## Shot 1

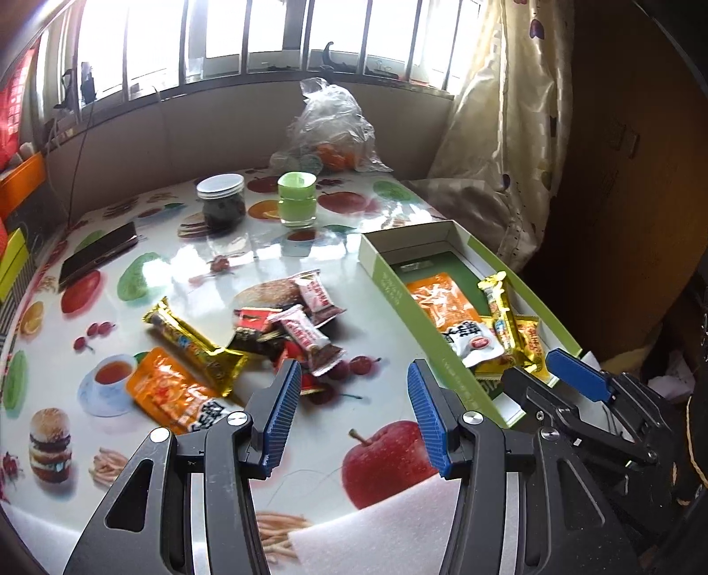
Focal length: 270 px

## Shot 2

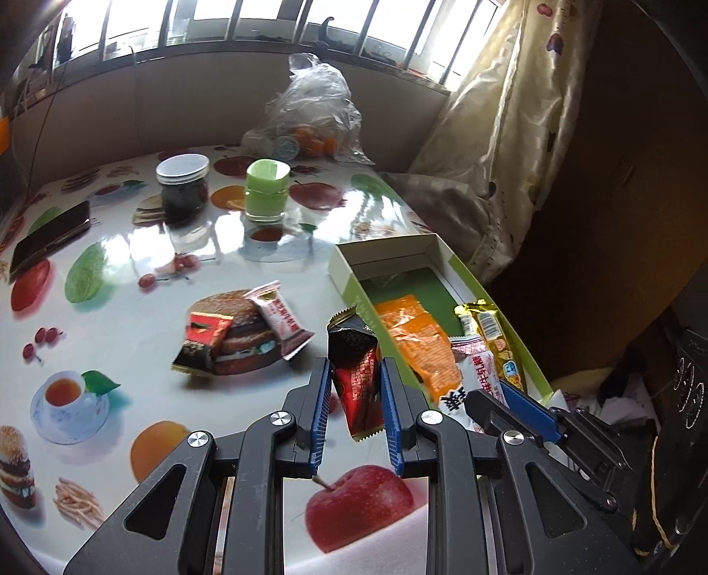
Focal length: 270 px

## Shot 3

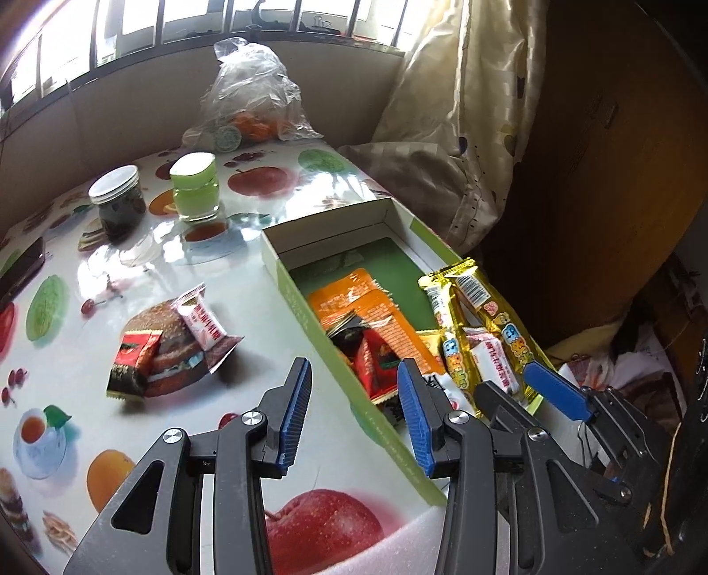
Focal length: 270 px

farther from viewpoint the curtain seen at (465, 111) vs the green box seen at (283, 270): The curtain
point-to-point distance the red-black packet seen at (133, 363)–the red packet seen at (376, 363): 170 mm
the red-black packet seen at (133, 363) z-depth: 142 mm
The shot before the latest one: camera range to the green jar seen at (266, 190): 278 mm
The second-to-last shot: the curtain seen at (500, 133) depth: 482 mm
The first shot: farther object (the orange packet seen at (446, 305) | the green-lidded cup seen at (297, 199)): The green-lidded cup
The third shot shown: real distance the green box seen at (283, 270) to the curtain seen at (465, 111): 537 mm
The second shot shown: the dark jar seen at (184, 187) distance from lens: 260 mm
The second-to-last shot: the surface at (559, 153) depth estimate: 444 mm
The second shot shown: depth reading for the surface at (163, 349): 182 mm
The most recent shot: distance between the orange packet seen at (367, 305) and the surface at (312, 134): 332 mm
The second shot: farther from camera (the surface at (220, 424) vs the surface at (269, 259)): The surface at (269, 259)
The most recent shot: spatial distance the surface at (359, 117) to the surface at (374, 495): 732 mm
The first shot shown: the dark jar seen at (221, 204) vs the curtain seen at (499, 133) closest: The dark jar
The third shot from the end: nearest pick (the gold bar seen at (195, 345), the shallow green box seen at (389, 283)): The gold bar
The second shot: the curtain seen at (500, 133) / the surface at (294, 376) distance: 655 mm
